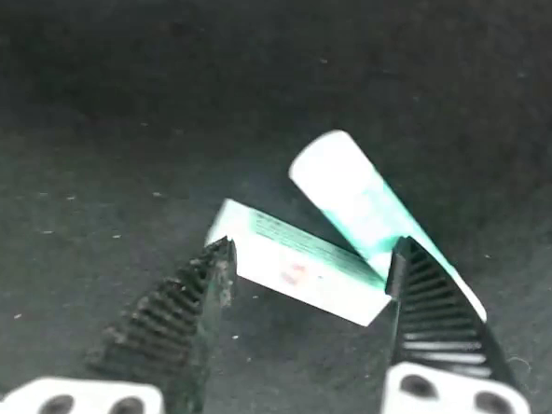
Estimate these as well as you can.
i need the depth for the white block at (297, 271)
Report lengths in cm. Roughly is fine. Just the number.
13
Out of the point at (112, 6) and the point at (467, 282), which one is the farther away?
point at (467, 282)
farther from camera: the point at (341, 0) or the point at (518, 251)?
point at (518, 251)
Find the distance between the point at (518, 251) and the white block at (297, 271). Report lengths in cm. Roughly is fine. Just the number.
8
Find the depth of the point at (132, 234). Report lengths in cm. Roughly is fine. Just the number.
14
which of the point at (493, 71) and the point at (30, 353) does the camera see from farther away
point at (30, 353)
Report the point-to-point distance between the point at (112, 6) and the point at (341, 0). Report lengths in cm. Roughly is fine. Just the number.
6
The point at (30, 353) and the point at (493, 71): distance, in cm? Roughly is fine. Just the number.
19
